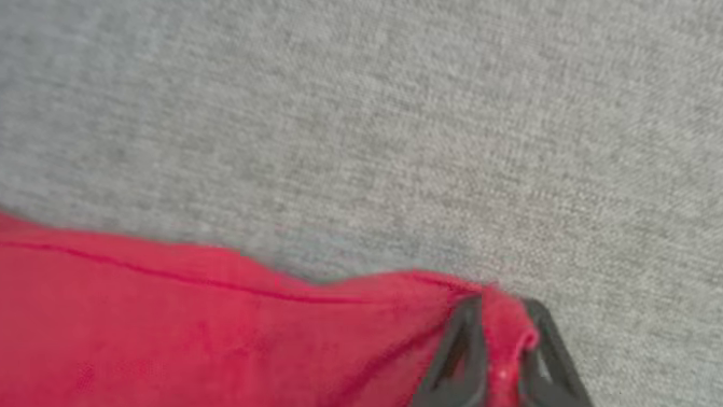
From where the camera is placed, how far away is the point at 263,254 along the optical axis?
0.098 m

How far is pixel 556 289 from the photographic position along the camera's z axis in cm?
9.2

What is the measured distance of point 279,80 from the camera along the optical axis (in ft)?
0.337

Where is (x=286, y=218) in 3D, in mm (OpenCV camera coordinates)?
(-13, 3, 98)

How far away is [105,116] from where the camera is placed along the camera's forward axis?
0.343 feet

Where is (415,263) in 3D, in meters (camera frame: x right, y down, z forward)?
(0.010, 0.011, 0.095)

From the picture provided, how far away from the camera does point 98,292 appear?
0.312ft

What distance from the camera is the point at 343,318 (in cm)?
9.1

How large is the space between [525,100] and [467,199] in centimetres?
2.2

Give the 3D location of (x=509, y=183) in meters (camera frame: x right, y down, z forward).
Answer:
(0.027, -0.004, 0.096)

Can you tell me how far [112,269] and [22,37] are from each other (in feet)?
0.150

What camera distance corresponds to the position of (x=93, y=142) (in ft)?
0.341

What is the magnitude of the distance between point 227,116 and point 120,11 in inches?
1.07

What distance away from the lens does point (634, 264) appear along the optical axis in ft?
0.299

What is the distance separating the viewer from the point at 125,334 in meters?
0.094

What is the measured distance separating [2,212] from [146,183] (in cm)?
2.5

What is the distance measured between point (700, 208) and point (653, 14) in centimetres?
4.0
